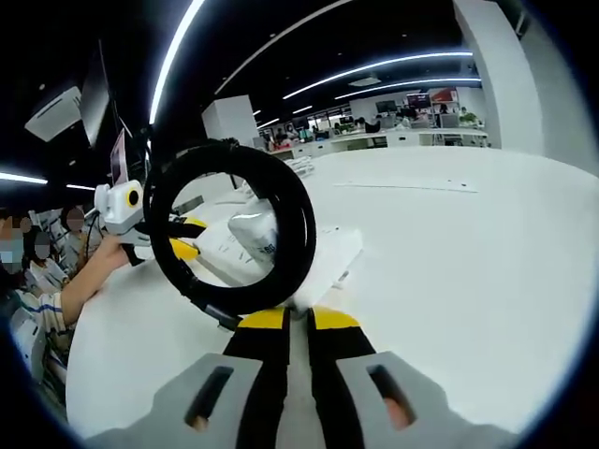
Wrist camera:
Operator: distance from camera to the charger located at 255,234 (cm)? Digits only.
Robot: 10.1
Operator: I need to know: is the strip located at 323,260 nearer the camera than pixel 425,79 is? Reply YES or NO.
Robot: YES
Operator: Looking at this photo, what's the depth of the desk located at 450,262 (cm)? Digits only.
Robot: 12.4
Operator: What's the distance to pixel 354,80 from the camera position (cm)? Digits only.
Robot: 446.2
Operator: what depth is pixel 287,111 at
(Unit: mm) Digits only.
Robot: 5258
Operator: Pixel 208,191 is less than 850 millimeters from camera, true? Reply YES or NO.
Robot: NO
